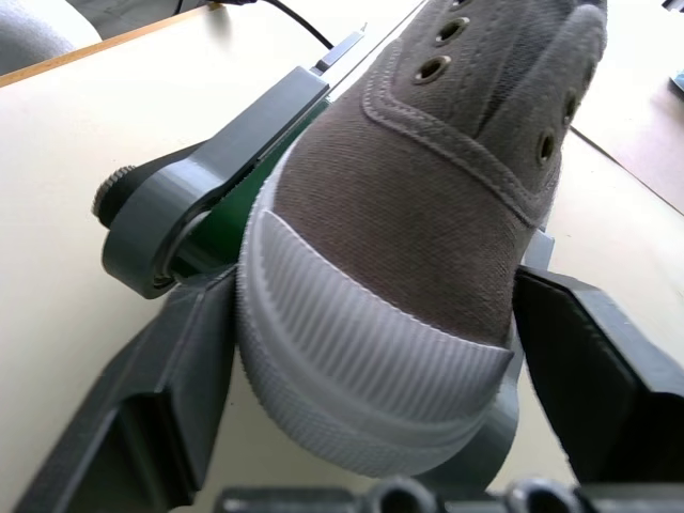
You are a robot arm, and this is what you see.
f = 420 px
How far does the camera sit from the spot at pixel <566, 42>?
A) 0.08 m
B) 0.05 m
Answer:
A)
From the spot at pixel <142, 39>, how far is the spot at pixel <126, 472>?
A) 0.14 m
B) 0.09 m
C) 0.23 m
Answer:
C)
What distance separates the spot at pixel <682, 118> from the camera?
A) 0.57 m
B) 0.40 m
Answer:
B)
